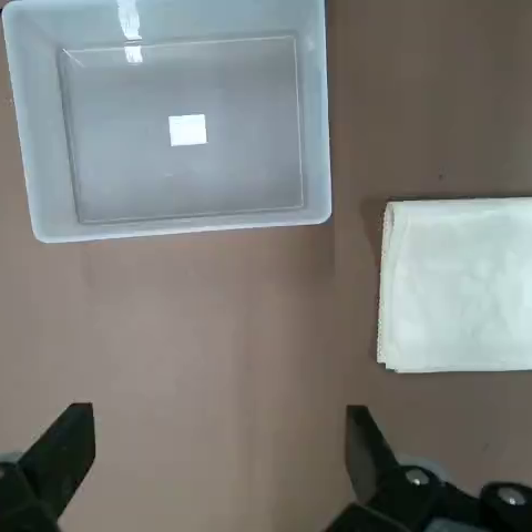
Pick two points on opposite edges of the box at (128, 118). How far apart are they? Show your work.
Real size ≈ 32.3 cm
Edge pixels: (18, 122), (327, 112)
Size in pixels = sqrt((327 - 18)^2 + (122 - 112)^2) = 309 px
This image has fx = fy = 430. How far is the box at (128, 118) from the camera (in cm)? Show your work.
Depth = focal length * real size / size in pixels = 430 * 32.3 / 309 = 44.9 cm
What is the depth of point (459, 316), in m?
0.58
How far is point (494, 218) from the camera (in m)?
0.56
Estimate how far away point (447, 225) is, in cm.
55.8
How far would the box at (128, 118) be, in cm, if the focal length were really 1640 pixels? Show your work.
Depth = focal length * real size / size in pixels = 1640 * 32.3 / 309 = 171.4 cm
